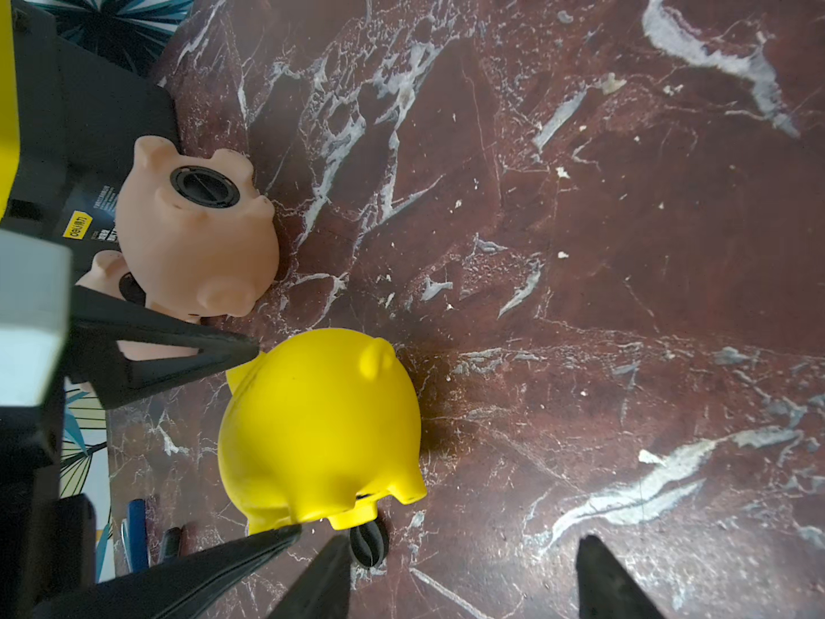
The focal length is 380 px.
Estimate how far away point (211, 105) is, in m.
0.41
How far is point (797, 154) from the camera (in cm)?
15.2
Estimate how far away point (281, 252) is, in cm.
34.0
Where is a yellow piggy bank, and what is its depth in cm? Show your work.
Location: (320, 428)
Edge pixels: (219, 438), (420, 422)
Size in the image = sqrt((420 - 219)**2 + (438 - 422)**2) = 202 px
Actual size ~ 9.9 cm
Distance from the camera = focal length * actual size / size in the image = 380 * 9.9 / 202 = 18.6 cm
